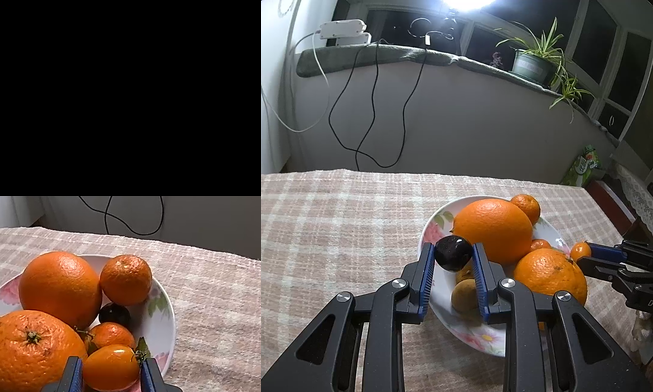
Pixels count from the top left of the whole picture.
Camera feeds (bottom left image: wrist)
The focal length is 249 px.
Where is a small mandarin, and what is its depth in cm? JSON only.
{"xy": [125, 278], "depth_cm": 17.6}
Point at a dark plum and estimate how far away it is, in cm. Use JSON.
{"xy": [114, 314], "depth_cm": 19.0}
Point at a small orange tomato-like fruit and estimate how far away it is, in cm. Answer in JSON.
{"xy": [110, 367], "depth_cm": 11.3}
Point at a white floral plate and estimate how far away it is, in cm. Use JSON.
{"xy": [164, 305], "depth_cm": 18.0}
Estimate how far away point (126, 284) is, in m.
0.18
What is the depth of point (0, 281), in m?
0.30
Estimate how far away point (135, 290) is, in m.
0.18
